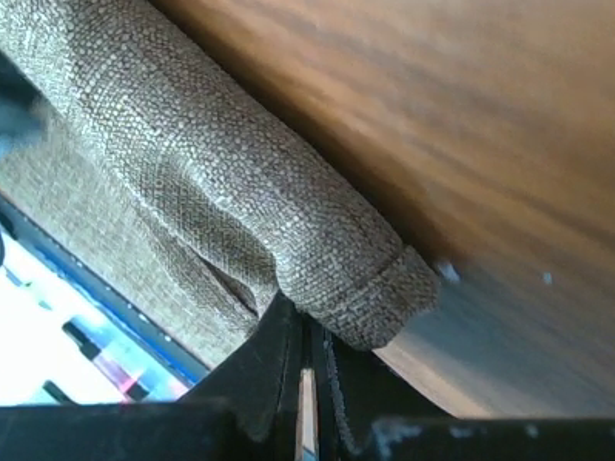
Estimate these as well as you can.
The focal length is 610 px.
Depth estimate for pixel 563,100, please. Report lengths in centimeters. 6.6
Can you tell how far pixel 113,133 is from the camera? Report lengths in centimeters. 11.2
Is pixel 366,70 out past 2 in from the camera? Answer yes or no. yes
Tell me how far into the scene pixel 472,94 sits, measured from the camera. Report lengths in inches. 2.9
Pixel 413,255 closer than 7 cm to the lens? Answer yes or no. no
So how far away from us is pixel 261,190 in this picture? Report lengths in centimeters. 10.3
